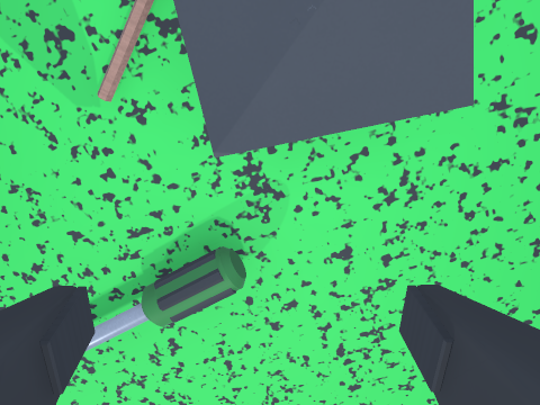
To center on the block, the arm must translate right.
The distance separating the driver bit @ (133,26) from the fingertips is 10.0 centimeters.
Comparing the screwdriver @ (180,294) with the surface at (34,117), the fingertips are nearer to the screwdriver @ (180,294).
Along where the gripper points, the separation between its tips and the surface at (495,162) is 5.6 centimeters.
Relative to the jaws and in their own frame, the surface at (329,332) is 3.9 centimeters right, 6.0 centimeters down and 5.9 centimeters forward.
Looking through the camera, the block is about 7.8 centimeters away.
